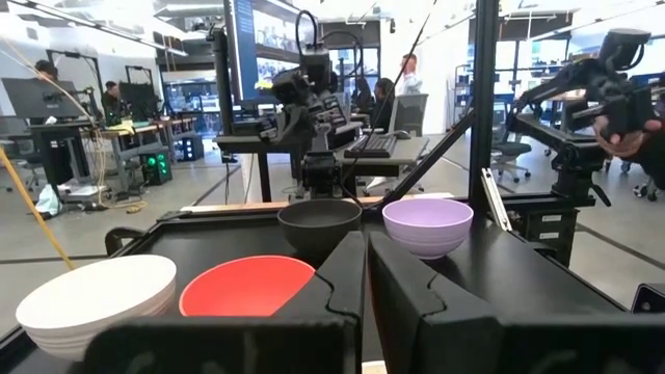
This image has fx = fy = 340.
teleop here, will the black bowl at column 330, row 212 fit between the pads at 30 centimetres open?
yes

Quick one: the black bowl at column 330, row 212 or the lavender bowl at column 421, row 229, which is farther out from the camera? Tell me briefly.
The black bowl is further away.

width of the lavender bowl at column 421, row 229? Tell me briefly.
Around 12.9 centimetres across.

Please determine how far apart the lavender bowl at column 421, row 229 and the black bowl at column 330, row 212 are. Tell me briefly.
21.3 centimetres

